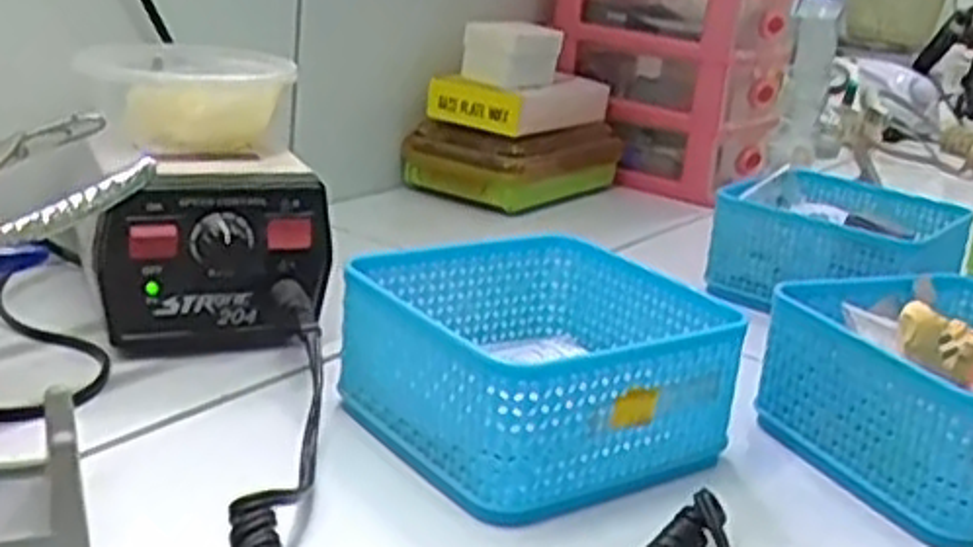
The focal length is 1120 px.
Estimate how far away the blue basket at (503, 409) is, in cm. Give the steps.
Opposite edges: (338, 381), (735, 381)
True size: about 16.8 cm
Apparent size = 735 - 338 = 397 px
Depth = focal length * true size / apparent size = 1120 * 16.8 / 397 = 47.4 cm
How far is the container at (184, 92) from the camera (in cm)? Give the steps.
Opposite edges: (74, 69), (298, 74)
True size: about 11.7 cm
Apparent size = sqrt((298 - 74)^2 + (74 - 69)^2) = 224 px
Depth = focal length * true size / apparent size = 1120 * 11.7 / 224 = 58.5 cm
